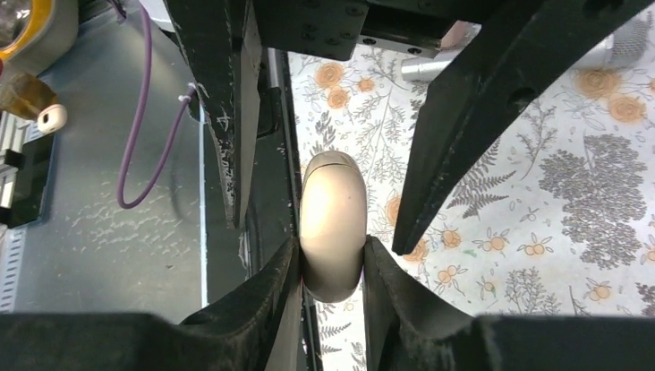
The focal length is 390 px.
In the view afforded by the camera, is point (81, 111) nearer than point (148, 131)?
No

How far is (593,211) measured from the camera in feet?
1.16

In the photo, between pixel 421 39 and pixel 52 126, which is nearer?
pixel 421 39

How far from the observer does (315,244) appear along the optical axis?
0.13 m

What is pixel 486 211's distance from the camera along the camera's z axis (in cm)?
38.8

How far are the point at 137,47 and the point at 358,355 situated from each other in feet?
2.06

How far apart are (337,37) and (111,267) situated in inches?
20.30

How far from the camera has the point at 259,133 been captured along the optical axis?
518mm

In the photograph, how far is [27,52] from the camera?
70.2 centimetres

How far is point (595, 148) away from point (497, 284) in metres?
0.17

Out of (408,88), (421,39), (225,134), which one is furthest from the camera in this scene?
(408,88)

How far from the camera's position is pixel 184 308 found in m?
0.47

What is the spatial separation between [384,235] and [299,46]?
28.5 centimetres

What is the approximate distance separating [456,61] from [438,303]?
0.295ft

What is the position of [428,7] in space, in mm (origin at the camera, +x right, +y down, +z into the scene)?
(32, -55, 122)

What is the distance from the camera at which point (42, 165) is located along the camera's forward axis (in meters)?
0.66

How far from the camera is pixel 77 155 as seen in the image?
2.113 ft

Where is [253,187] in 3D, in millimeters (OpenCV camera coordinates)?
(-94, 3, 496)

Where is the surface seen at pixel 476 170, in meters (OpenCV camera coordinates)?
(0.157, -0.015, 0.406)

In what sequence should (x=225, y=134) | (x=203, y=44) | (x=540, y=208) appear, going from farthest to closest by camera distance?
(x=540, y=208) → (x=225, y=134) → (x=203, y=44)

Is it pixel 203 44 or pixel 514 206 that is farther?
pixel 514 206

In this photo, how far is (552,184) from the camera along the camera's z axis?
37.5 centimetres

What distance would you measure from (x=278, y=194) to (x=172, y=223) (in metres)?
0.16
